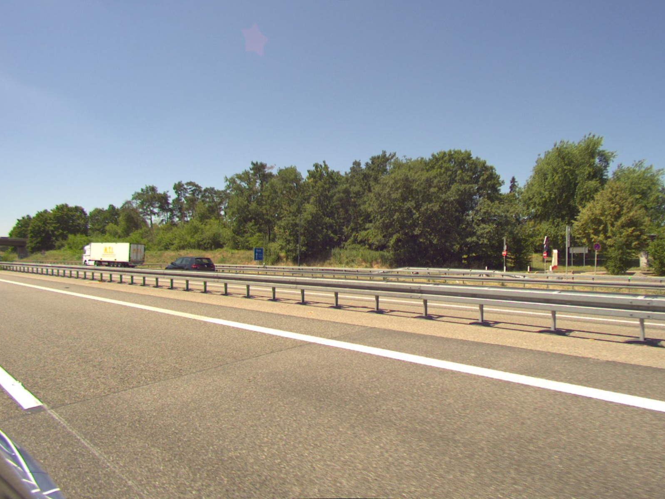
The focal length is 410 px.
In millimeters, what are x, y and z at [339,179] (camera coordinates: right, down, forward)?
(1282, -11708, 71126)

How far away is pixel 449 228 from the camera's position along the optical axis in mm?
50576

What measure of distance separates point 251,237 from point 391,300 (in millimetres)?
68537

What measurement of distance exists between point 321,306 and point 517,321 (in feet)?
16.0

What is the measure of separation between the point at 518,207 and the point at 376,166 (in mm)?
27457

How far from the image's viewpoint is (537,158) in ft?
245

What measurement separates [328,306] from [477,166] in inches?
1820

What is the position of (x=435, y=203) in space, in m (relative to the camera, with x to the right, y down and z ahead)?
(12.09, -5.23, 48.20)

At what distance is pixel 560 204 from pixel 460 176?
22.3 meters

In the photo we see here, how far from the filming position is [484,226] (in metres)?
47.5

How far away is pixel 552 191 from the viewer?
2416 inches

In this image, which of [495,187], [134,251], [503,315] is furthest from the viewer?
[134,251]

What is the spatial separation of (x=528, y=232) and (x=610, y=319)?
46.0m

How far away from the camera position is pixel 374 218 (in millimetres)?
55346

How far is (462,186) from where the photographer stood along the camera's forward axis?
1937 inches

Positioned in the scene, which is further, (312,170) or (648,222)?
(312,170)

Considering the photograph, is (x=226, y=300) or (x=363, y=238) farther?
(x=363, y=238)

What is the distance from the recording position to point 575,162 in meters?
59.1

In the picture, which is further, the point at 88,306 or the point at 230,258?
the point at 230,258

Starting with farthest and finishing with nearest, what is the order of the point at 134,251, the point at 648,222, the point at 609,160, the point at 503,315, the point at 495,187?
the point at 134,251
the point at 609,160
the point at 495,187
the point at 648,222
the point at 503,315

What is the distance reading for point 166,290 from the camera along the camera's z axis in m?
16.5

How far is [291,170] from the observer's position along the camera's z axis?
230 feet

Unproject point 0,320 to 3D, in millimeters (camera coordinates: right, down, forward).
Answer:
(-7207, 1509, 9283)
